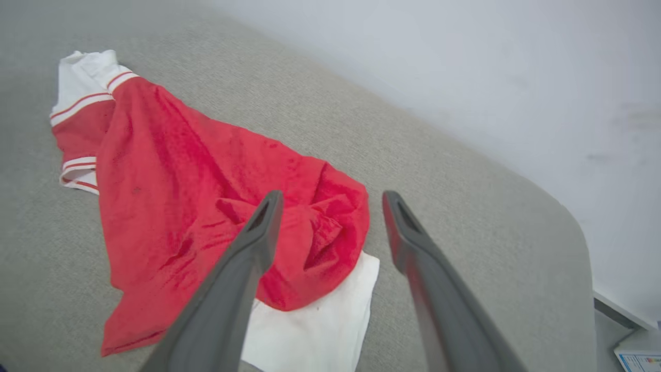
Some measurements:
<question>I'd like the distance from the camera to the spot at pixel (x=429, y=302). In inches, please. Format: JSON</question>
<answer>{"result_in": 2.6}</answer>
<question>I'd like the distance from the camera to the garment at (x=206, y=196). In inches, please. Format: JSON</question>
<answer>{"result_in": 9.9}</answer>
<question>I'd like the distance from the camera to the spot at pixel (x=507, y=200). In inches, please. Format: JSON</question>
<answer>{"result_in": 14.2}</answer>
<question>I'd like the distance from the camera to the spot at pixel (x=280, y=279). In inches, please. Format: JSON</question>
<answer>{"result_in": 7.7}</answer>
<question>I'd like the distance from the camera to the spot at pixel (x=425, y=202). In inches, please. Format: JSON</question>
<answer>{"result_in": 12.5}</answer>
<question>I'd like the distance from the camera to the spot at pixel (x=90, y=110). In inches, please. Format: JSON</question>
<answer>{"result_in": 10.5}</answer>
